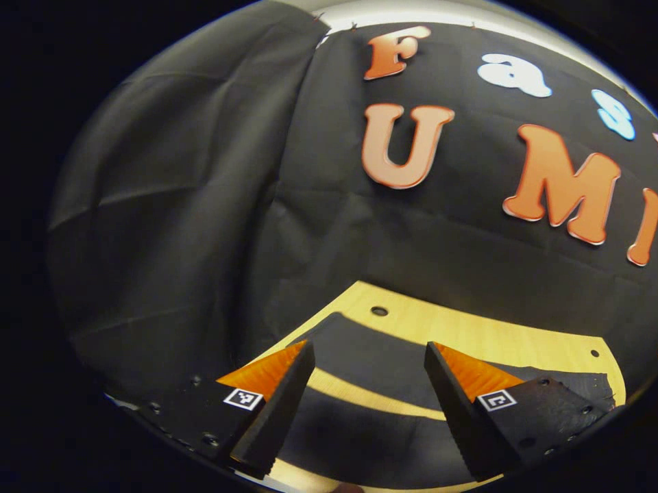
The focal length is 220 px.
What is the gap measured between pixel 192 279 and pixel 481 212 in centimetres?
88.5

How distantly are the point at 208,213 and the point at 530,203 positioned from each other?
0.910m

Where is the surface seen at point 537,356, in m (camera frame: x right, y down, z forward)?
(0.605, 0.389, 0.347)

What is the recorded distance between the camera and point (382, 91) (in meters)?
0.513

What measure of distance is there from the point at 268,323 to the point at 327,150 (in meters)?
0.858

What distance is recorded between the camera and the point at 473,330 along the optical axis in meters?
0.531

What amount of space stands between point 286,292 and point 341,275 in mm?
280

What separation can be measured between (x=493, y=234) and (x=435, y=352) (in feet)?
1.792

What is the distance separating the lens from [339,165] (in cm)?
68.8

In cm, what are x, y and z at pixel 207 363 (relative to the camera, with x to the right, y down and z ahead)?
(-54.8, 54.1, 69.6)

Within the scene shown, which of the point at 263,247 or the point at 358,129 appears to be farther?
the point at 263,247

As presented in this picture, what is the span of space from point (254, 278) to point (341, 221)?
1.470 feet

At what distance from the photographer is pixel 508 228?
0.446m

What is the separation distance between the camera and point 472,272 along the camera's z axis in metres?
0.566

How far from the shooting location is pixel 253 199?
719 mm

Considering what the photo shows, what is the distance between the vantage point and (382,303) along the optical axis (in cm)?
69.0

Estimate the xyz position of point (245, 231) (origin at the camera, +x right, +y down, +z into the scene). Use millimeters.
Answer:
(-301, -62, 747)

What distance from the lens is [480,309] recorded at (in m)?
0.599

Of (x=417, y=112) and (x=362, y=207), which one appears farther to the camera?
(x=362, y=207)

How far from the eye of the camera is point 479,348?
1.448 feet
